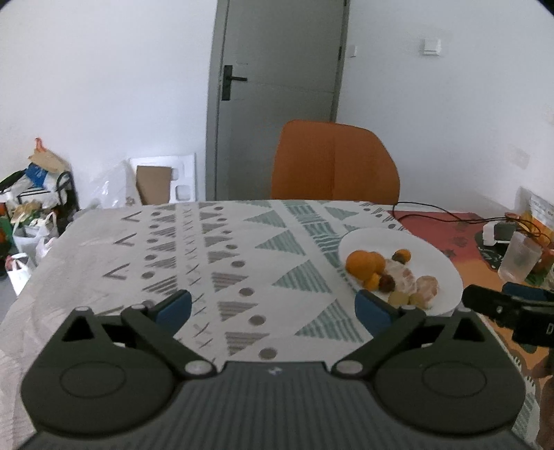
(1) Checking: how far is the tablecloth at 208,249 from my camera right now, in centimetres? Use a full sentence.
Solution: The tablecloth at 208,249 has a depth from the camera of 38.1 centimetres.
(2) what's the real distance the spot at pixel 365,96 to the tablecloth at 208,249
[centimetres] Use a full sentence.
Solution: In the real scene, the spot at pixel 365,96 and the tablecloth at 208,249 are separated by 142.9 centimetres, point to point.
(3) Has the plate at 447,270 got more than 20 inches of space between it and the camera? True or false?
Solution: False
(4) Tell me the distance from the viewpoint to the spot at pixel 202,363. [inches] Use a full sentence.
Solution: From the lens, the spot at pixel 202,363 is about 2.4 inches away.
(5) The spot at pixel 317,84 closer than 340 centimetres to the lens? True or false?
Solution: True
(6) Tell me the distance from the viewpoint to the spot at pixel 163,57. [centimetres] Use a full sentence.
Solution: The spot at pixel 163,57 is at a depth of 121.5 centimetres.
